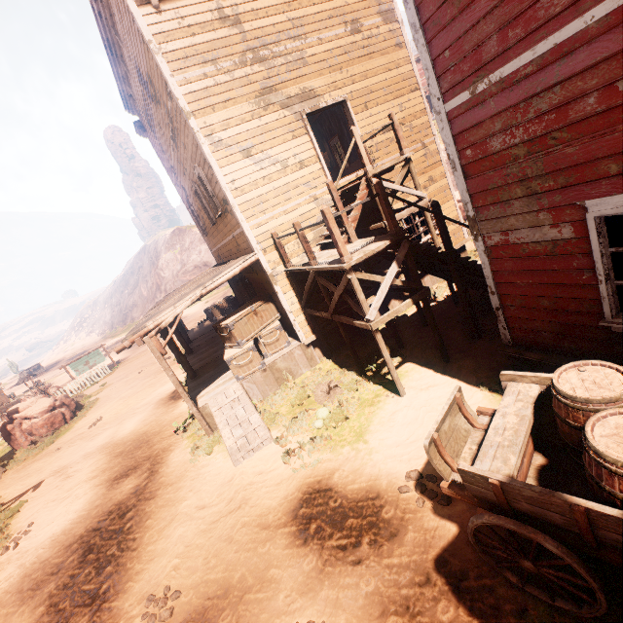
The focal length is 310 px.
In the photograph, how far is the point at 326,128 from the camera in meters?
16.4

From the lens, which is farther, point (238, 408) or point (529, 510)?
point (238, 408)

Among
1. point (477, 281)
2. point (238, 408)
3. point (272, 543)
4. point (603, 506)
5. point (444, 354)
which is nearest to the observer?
point (603, 506)

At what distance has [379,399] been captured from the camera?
7434 mm

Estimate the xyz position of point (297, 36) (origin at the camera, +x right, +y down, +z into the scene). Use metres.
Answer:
(-0.41, -8.08, 9.16)

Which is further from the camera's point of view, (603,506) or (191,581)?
(191,581)

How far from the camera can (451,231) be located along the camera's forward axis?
40.1 feet

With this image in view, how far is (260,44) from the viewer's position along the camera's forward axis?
28.8 feet

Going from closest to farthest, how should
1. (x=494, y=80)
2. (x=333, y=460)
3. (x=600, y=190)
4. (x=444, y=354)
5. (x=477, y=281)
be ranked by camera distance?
(x=600, y=190) < (x=494, y=80) < (x=333, y=460) < (x=444, y=354) < (x=477, y=281)

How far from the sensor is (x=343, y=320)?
25.1ft

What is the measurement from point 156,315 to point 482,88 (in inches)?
356

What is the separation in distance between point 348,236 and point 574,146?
5.32 meters

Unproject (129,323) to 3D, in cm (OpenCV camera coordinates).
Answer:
(-3497, 234, 6000)

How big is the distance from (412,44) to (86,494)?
96690mm

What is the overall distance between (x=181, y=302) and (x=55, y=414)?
47.4ft

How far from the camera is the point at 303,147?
376 inches

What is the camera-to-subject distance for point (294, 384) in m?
9.78

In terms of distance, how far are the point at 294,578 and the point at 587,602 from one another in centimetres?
351

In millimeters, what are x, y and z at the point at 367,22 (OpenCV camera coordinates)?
(1787, -9215, 9945)

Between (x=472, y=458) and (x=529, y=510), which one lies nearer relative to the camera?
(x=529, y=510)

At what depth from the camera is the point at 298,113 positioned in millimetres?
9406

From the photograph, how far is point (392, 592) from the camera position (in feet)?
12.9

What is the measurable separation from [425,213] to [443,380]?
497 centimetres
